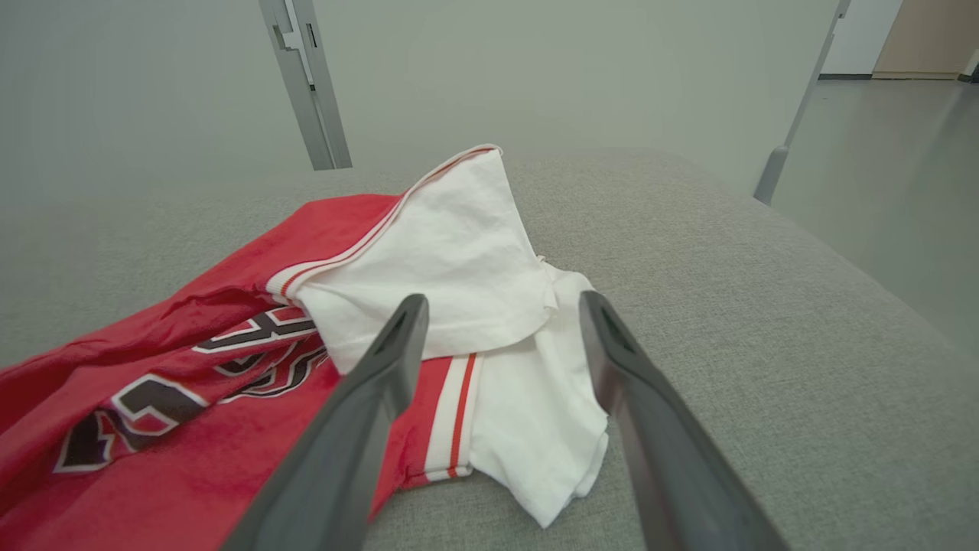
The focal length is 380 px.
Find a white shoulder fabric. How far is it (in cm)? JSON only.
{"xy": [453, 253], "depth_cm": 22.0}
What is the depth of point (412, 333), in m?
0.093
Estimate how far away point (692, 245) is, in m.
0.304
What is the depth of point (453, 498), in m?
0.165
